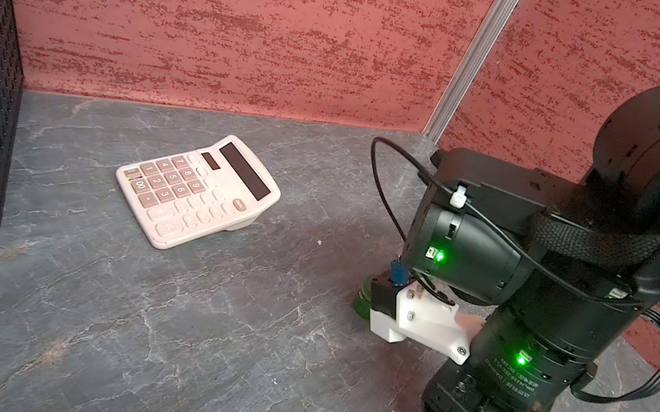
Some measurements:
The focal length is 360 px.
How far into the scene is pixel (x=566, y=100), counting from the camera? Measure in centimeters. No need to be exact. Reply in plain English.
From where the picture was taken, pixel (x=566, y=100) is about 67 centimeters away.
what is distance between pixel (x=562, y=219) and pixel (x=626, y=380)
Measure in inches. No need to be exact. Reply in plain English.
Going straight from pixel (x=562, y=219) to pixel (x=626, y=380) covers 19 inches.
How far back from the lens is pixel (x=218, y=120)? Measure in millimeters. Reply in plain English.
Looking through the camera, pixel (x=218, y=120) is about 568 millimeters away.
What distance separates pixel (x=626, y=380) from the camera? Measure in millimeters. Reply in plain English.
From the lens, pixel (x=626, y=380) is about 471 millimeters away.
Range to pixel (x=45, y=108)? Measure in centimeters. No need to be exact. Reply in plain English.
Measured from the camera, pixel (x=45, y=108) is 44 centimeters away.
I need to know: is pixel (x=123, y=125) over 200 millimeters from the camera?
Yes
